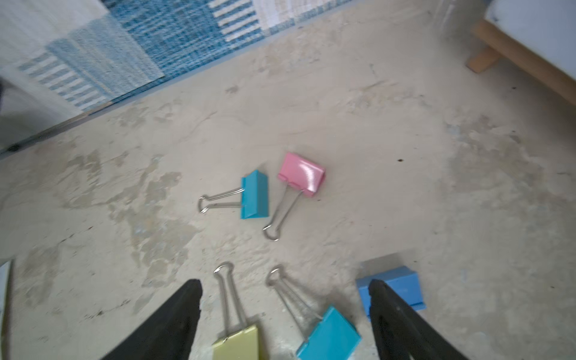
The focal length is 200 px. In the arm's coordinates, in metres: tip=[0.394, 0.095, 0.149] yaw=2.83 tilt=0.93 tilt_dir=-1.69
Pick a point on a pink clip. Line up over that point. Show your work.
Pink clip: at (301, 173)
Going straight down, the gripper lands at: (316, 287)
Offset right in the picture ≈ -0.009 m
Offset up in the picture ≈ 0.112 m
Picture right, in the arm's axes = (cos(yaw), sin(yaw)) = (cos(2.83), sin(2.83)) = (-0.952, 0.307)
Picture up, in the arm's axes = (-sin(yaw), cos(yaw)) = (-0.307, -0.952)
Move = offset right · picture right + offset up · picture up = -0.009 · (-0.952, 0.307) + 0.112 · (-0.307, -0.952) = (-0.026, -0.109) m
Target = tip + move = (0.394, 0.095) + (-0.026, -0.109) = (0.368, -0.014) m
Distance to move = √((-0.026)² + (-0.109)²) = 0.112 m
Lined up before the move (within 0.02 m)? 0.112 ≥ 0.02, so no
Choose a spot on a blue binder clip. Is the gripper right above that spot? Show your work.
Blue binder clip: at (253, 205)
Going straight down, the gripper lands at: (316, 287)
Offset right in the picture ≈ -0.065 m
Offset up in the picture ≈ 0.079 m
Picture right, in the arm's axes = (cos(yaw), sin(yaw)) = (cos(2.83), sin(2.83)) = (-0.952, 0.307)
Picture up, in the arm's axes = (-sin(yaw), cos(yaw)) = (-0.307, -0.952)
Move = offset right · picture right + offset up · picture up = -0.065 · (-0.952, 0.307) + 0.079 · (-0.307, -0.952) = (0.038, -0.095) m
Target = tip + move = (0.394, 0.095) + (0.038, -0.095) = (0.432, 0.000) m
Distance to move = √(0.038² + (-0.095)²) = 0.102 m
Lined up (within 0.02 m)? 0.102 ≥ 0.02, so no
